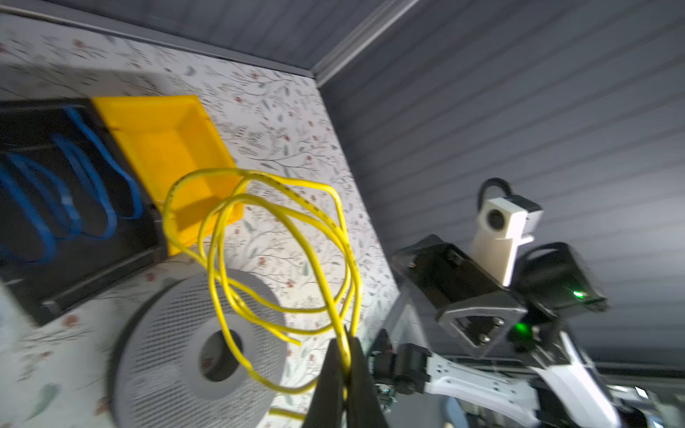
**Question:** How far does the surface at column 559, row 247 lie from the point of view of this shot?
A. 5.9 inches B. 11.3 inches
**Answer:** B

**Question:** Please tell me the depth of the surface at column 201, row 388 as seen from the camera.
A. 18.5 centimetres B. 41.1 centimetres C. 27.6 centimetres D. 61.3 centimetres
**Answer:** C

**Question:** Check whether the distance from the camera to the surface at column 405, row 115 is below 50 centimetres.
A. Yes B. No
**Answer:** B

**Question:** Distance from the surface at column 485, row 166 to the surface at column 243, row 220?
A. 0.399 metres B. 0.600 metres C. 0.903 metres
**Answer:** B

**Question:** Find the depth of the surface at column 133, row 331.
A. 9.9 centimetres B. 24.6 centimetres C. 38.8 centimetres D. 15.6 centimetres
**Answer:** B

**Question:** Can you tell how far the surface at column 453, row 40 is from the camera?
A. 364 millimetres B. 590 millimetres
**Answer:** B

